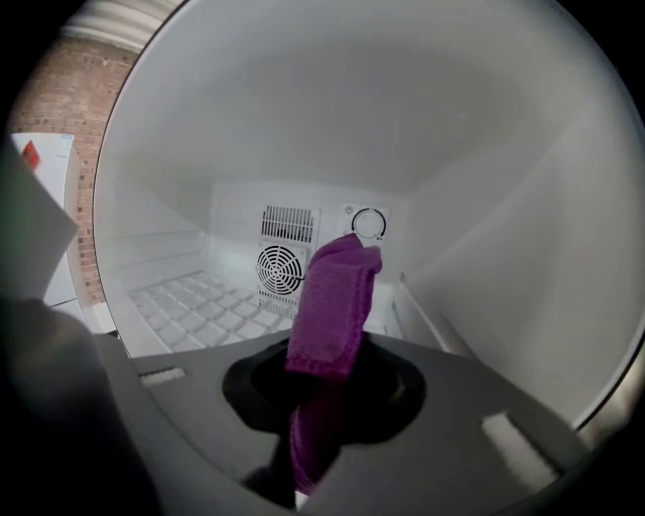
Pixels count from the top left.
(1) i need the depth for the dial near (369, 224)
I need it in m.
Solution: 0.187 metres
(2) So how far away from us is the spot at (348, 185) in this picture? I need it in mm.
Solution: 179 millimetres
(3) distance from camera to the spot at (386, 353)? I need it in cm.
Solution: 6.7 centimetres
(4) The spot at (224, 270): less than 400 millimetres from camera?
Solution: yes
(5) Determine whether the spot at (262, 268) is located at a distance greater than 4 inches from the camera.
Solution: yes
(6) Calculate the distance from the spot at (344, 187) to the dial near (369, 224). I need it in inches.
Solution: 2.2 inches
